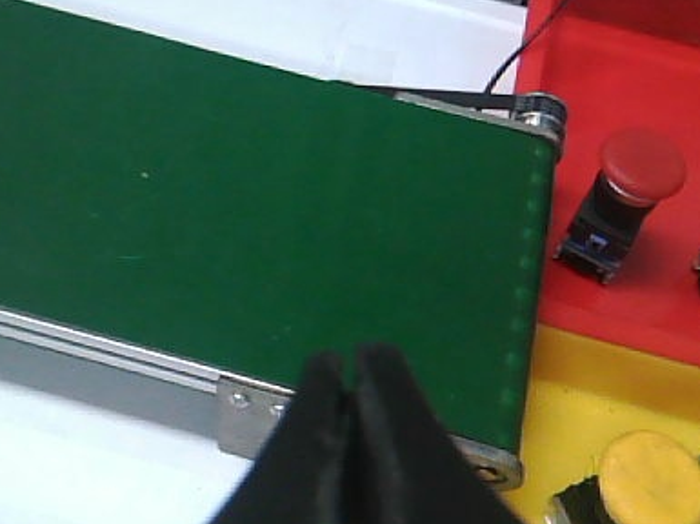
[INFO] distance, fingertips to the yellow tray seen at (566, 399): 12.1 inches
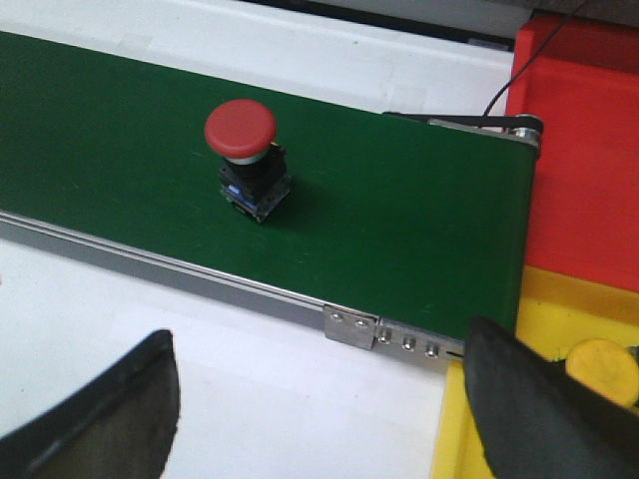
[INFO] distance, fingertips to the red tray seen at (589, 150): 15.4 inches
